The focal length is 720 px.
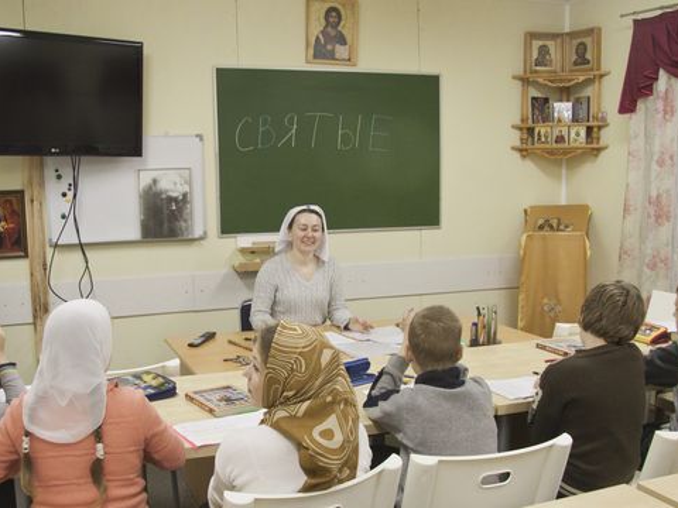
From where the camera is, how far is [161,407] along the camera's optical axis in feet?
8.00

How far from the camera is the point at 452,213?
531 centimetres

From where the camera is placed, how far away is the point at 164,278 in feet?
14.8

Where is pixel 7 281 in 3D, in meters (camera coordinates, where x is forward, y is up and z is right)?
(4.17, -0.16, -1.93)

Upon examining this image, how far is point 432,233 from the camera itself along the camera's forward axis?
526 centimetres

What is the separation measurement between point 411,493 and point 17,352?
3226mm

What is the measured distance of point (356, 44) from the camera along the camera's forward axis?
4.86 m

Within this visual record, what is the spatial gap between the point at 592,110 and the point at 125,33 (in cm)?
324

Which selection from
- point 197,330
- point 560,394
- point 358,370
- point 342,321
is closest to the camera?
point 560,394

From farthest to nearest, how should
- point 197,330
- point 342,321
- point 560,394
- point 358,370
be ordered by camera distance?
point 197,330 → point 342,321 → point 358,370 → point 560,394

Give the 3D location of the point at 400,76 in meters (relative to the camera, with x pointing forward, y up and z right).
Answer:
(5.03, 1.23, 0.43)

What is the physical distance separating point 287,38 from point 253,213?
1.16m

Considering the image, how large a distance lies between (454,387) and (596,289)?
0.71 meters

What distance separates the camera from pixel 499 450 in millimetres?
2599

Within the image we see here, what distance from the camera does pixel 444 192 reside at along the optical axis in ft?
17.3

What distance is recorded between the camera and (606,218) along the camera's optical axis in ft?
17.1

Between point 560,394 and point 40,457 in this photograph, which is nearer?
point 40,457

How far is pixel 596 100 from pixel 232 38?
2.60 m

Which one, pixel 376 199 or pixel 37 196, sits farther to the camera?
pixel 376 199

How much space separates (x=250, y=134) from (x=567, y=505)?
3481mm

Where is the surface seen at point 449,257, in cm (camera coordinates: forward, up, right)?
(534, -3, 82)

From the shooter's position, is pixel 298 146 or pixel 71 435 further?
pixel 298 146

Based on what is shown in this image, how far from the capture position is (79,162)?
4236mm
